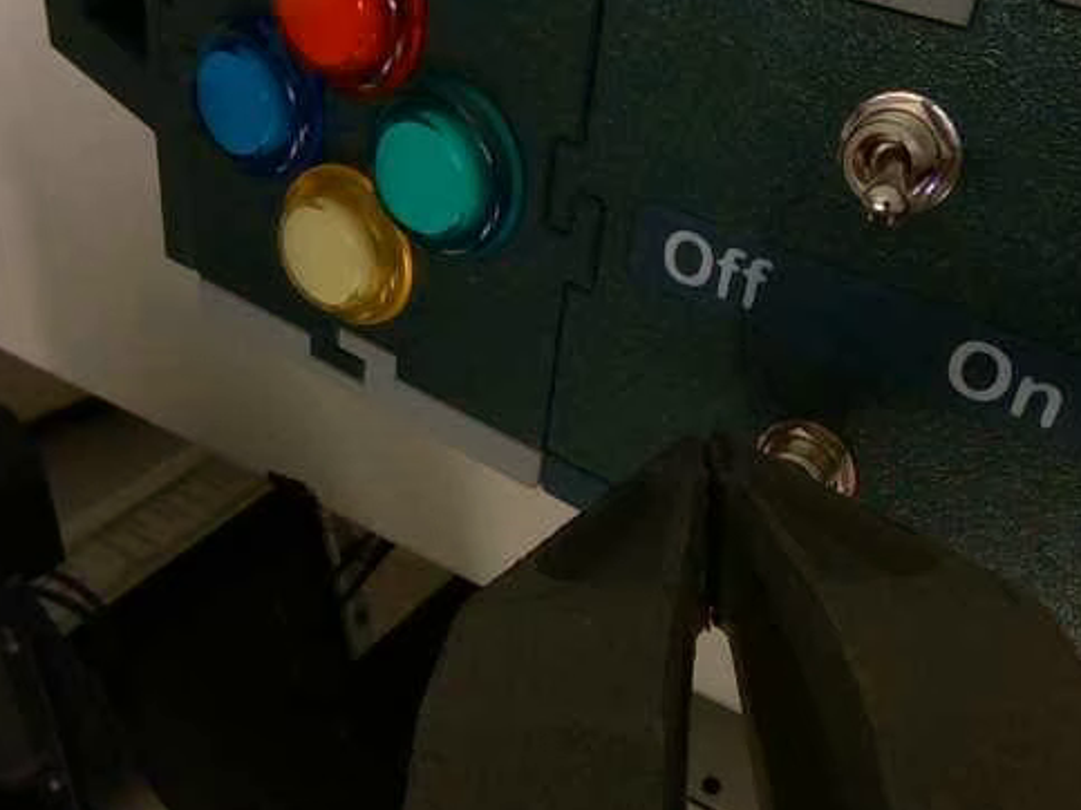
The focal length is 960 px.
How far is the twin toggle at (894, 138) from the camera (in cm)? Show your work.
True size ≈ 1.7 cm
Endpoints: (877, 94), (923, 210)
Size in the image = √((923 - 877)² + (210 - 94)²) = 125 px
Distance from the camera = focal length · true size / size in the image = 960 · 1.7 / 125 = 13.1 cm
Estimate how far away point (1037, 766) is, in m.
0.069
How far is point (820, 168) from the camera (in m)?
0.141
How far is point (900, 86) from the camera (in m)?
0.131
